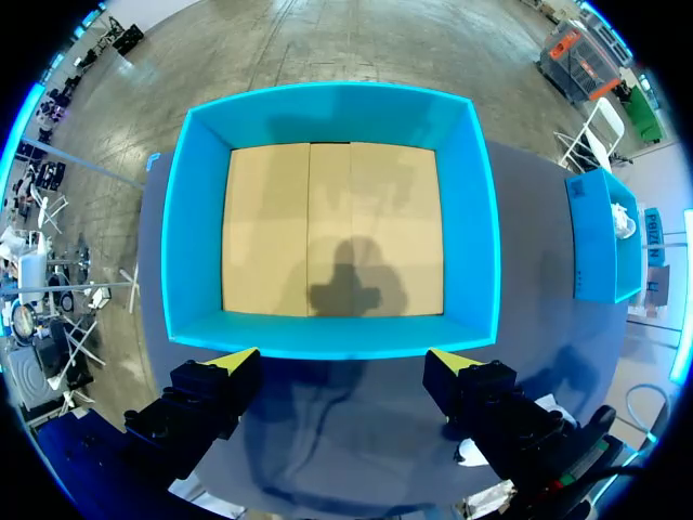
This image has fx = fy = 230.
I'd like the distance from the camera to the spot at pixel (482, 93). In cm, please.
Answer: It's roughly 111.3 centimeters from the lens.
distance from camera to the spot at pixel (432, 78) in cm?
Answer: Roughly 111.1 centimeters.
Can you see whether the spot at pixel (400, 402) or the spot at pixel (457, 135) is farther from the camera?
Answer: The spot at pixel (400, 402) is further away.
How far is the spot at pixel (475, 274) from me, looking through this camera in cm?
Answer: Its depth is about 24.4 centimeters.
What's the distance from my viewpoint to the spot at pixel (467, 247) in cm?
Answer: It's about 26.4 centimeters away.
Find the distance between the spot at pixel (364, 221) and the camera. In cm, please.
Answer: Roughly 33.9 centimeters.
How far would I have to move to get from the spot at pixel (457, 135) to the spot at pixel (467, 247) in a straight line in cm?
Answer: 15.6 centimeters or so.
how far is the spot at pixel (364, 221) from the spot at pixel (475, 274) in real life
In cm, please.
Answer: My estimate is 17.8 centimeters.
